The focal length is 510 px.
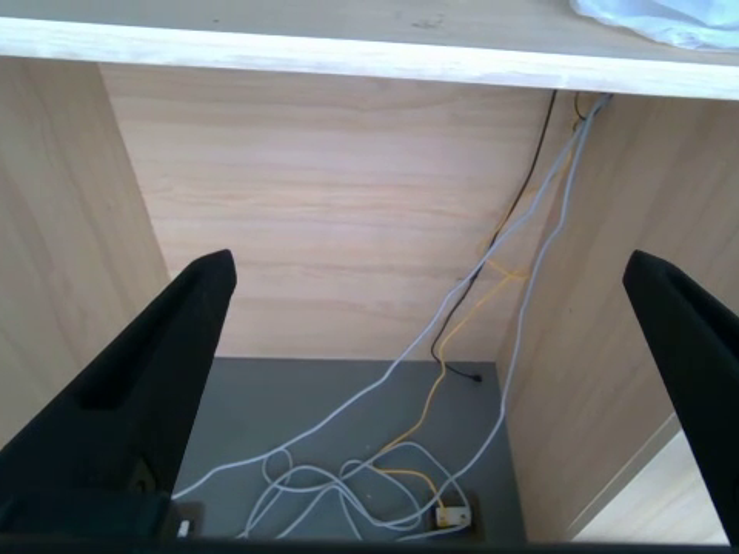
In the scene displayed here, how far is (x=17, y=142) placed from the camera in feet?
2.023

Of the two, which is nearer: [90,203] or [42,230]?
[42,230]

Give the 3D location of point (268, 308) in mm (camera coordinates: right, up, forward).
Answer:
(-218, -71, 1133)

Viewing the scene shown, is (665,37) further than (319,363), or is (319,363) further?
(319,363)

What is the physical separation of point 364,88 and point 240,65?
22.22 inches

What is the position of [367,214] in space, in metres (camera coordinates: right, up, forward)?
(-0.003, 0.113, 0.952)

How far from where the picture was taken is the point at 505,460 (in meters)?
1.093

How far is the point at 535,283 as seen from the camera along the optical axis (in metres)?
0.991

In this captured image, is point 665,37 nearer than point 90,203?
Yes

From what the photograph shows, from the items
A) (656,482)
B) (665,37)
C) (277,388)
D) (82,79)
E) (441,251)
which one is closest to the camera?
(665,37)

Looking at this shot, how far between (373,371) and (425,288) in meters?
0.270

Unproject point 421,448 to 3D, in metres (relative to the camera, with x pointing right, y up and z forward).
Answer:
(0.113, -0.374, 1.107)

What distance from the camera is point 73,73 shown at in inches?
28.30

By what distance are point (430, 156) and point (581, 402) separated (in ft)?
1.533

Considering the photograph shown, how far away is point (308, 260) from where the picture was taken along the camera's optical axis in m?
1.035

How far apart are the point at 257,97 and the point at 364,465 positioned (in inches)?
29.38

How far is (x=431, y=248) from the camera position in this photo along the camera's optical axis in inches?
39.55

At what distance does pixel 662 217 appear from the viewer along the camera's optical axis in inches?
23.67

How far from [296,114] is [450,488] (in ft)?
2.568

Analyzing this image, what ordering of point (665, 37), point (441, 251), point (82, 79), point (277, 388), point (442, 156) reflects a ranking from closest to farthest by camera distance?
point (665, 37) → point (82, 79) → point (442, 156) → point (441, 251) → point (277, 388)

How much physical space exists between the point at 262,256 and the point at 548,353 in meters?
0.575

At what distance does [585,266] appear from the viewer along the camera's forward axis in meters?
0.788

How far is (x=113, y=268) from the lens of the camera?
0.838 metres
